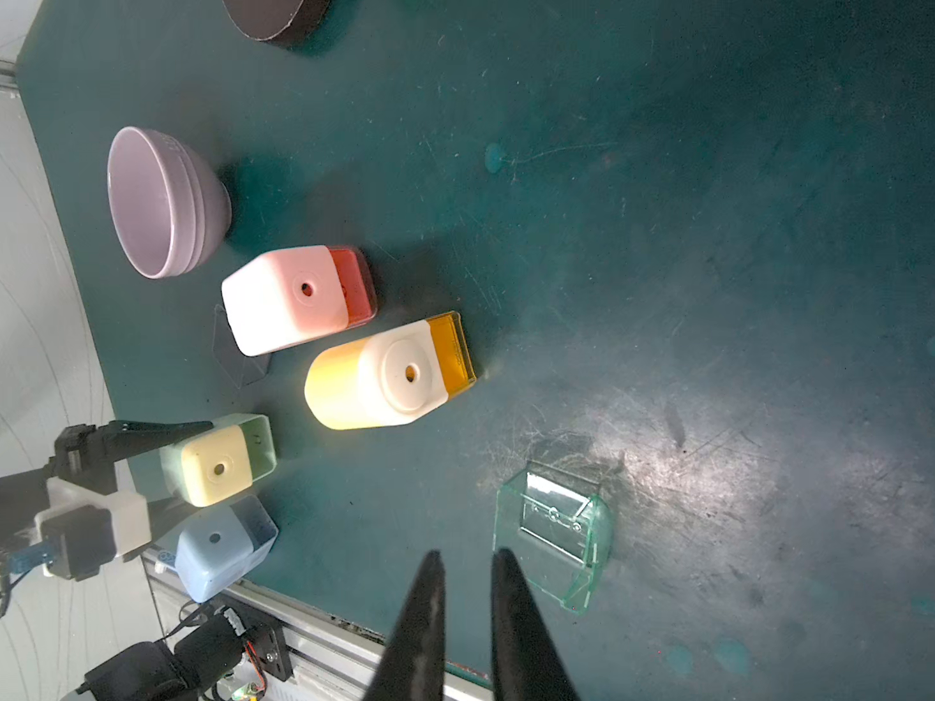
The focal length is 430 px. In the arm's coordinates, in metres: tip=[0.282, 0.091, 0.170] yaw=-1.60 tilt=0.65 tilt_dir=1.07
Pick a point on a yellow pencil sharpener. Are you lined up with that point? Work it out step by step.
Yellow pencil sharpener: at (236, 445)
Spot straight below the gripper: (630, 387)
Gap right in the picture ~ -0.324 m
Gap up in the picture ~ -0.102 m
Picture right, in the arm's axes = (cos(yaw), sin(yaw)) = (cos(-1.60), sin(-1.60)) = (-0.029, -1.000)
Picture up, in the arm's axes = (-sin(yaw), cos(yaw)) = (1.000, -0.029)
Move = gap right * picture right + gap up * picture up = -0.324 * (-0.029, -1.000) + (-0.102) * (1.000, -0.029) = (-0.093, 0.327) m
Target = tip + move = (0.282, 0.091) + (-0.093, 0.327) = (0.189, 0.418) m
Distance to move = sqrt((-0.093)**2 + 0.327**2) = 0.340 m
Lined up (within 0.02 m)? 0.340 >= 0.02, so no
